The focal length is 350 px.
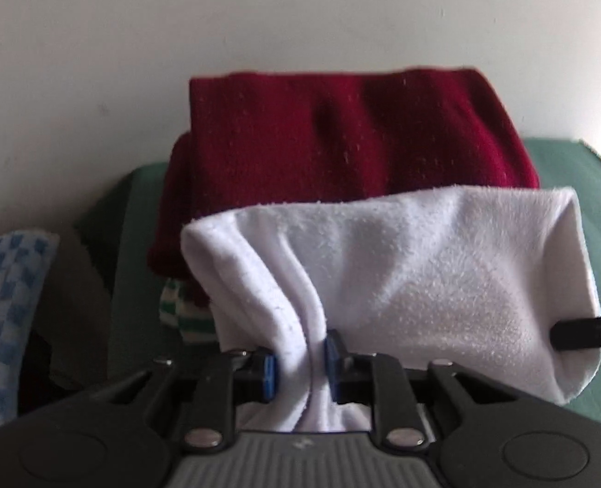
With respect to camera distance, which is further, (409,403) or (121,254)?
(121,254)

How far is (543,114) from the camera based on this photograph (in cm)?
45.8

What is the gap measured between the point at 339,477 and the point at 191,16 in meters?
0.360

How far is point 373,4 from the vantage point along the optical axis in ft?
0.984

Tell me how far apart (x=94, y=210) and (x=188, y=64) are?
0.707 ft

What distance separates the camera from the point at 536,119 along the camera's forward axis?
0.462 meters

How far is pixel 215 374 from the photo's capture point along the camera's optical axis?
8.4 cm

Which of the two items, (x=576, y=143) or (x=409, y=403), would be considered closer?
(x=409, y=403)

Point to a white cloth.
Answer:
(411, 279)

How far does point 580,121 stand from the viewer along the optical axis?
0.489 meters

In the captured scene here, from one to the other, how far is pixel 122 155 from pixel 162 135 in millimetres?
53

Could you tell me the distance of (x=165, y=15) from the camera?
0.844 feet

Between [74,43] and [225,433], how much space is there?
0.367 meters

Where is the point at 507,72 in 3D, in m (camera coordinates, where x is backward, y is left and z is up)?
(-0.390, -0.306, 0.257)

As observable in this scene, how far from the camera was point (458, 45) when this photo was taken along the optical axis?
351 mm

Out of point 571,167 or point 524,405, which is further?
point 571,167

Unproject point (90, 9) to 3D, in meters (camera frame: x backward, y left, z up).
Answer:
(-0.223, 0.204, 0.230)

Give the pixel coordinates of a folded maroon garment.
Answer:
(342, 131)

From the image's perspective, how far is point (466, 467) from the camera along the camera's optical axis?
4.8cm
